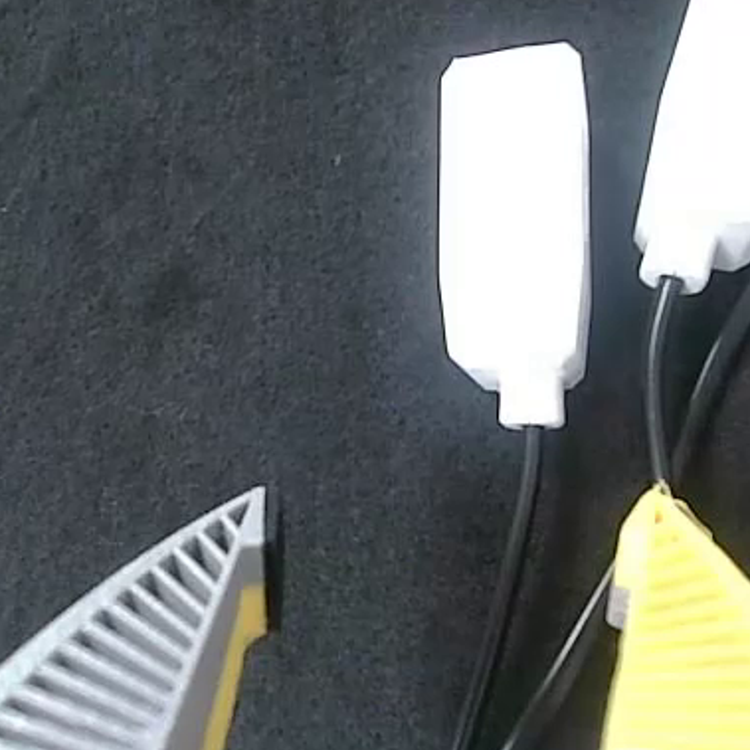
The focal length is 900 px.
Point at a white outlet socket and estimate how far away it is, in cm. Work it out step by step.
Position in the image: (515, 226)
Opposite edges: (511, 49), (516, 429)
Size in pixels = sqrt((516 - 511)**2 + (429 - 49)**2) = 380 px
Physical size ~ 5.8 cm
Depth = focal length * physical size / size in pixels = 900 * 5.8 / 380 = 13.7 cm
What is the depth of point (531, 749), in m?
0.141
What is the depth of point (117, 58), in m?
0.203
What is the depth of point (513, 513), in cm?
15.0
